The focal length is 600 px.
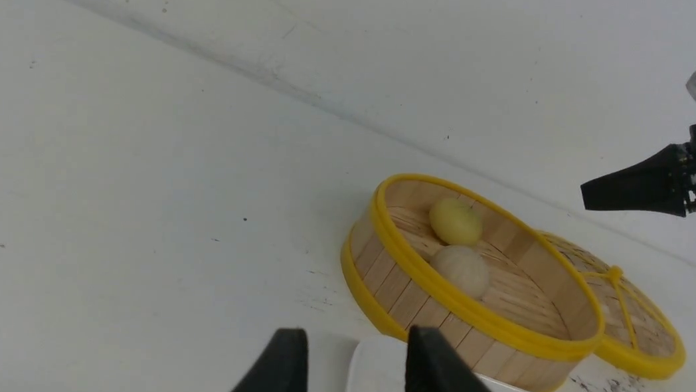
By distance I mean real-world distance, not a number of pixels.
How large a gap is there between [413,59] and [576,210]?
37.9 centimetres

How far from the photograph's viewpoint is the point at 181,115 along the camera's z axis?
0.600m

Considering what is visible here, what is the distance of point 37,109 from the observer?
48.9cm

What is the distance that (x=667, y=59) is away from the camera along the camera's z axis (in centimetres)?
84.4

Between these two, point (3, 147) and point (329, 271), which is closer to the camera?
point (3, 147)

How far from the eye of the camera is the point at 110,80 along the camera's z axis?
0.590 m

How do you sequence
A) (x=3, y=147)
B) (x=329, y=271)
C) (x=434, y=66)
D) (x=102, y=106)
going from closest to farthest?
1. (x=3, y=147)
2. (x=329, y=271)
3. (x=102, y=106)
4. (x=434, y=66)

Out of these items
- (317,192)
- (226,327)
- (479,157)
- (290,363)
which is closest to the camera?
(290,363)

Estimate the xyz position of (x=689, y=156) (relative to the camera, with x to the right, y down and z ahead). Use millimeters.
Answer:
(252, -29, 451)

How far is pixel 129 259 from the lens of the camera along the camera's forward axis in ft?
1.292

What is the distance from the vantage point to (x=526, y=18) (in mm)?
796

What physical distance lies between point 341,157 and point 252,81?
0.168 m

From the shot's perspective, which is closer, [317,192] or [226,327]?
[226,327]

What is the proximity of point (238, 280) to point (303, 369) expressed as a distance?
337 millimetres

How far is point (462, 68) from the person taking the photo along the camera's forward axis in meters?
0.822

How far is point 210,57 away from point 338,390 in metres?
0.522

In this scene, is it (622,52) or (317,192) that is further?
(622,52)

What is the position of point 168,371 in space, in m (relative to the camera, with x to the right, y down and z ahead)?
(-0.101, 0.099, 0.333)

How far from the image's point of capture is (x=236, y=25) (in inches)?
29.90

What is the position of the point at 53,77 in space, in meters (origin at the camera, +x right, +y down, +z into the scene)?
(-0.266, -0.107, 0.543)

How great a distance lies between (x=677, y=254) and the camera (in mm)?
1040

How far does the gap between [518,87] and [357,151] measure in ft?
0.855

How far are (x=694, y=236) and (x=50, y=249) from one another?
1006 millimetres
